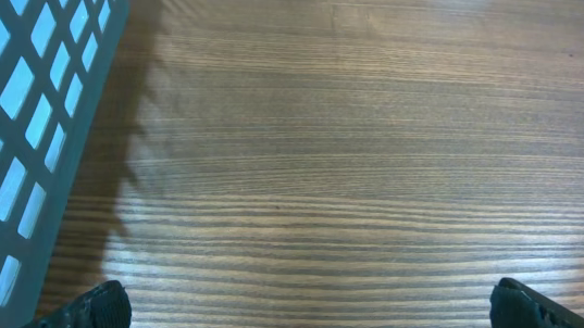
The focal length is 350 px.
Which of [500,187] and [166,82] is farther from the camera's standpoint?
[166,82]

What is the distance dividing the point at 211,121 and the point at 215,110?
0.011 m

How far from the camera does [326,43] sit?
0.331m

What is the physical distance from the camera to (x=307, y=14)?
35.2 cm

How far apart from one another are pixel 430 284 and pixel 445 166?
0.096 m

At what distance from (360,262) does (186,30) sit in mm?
249

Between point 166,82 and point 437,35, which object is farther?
point 437,35

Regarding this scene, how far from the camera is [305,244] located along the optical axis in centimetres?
22.9

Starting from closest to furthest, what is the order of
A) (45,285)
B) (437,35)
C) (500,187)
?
(45,285) → (500,187) → (437,35)

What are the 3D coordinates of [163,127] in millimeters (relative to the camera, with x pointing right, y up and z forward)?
(-94, 27, 267)

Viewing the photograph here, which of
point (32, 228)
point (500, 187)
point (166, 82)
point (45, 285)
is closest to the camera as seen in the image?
point (32, 228)

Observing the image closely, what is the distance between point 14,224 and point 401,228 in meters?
0.217

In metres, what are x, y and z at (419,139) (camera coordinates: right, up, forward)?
(0.104, 0.020, 0.282)

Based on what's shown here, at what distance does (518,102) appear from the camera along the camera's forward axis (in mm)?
315

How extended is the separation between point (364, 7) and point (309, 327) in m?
0.314

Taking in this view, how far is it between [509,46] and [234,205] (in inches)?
12.96

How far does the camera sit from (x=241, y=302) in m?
0.208

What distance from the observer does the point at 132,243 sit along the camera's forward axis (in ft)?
0.723

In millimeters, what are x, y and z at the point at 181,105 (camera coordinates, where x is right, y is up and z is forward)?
(-85, 45, 279)

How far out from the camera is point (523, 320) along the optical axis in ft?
0.245

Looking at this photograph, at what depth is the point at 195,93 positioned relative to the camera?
0.287 metres

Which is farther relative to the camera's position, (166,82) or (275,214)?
(166,82)

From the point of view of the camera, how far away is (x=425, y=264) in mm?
228
